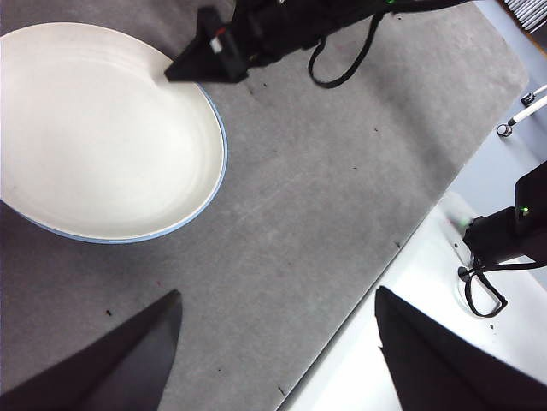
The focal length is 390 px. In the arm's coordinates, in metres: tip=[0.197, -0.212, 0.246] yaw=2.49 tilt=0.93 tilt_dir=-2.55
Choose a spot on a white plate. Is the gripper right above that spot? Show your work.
White plate: pixel (114, 151)
Where the gripper would land: (167, 372)
Offset right in the picture ≈ -0.072 m
Offset up in the picture ≈ 0.159 m
Picture right, in the arm's axes = (cos(yaw), sin(yaw)) = (cos(2.49), sin(2.49)) = (-0.795, 0.606)
Picture up, in the arm's axes = (-sin(yaw), cos(yaw)) = (-0.606, -0.795)
Move = offset right × picture right + offset up × picture up = -0.072 × (-0.795, 0.606) + 0.159 × (-0.606, -0.795) = (-0.039, -0.170) m
New position = tip + move = (0.197, -0.212) + (-0.039, -0.170) = (0.158, -0.382) m
Length of the move = √((-0.039)² + (-0.170)²) = 0.174 m
Lined up (within 0.02 m)? 0.174 ≥ 0.02, so no
